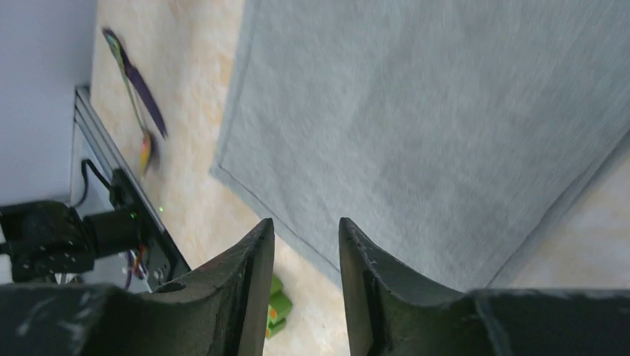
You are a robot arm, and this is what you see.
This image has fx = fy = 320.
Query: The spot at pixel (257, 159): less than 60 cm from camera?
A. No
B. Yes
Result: B
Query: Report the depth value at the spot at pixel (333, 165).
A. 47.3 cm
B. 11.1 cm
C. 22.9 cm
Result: C
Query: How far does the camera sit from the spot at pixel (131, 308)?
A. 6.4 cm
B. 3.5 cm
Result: B
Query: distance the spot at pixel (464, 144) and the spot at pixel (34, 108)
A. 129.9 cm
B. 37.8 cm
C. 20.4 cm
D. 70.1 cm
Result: D
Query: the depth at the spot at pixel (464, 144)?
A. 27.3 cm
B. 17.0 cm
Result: B
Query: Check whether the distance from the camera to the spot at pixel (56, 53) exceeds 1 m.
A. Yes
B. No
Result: B
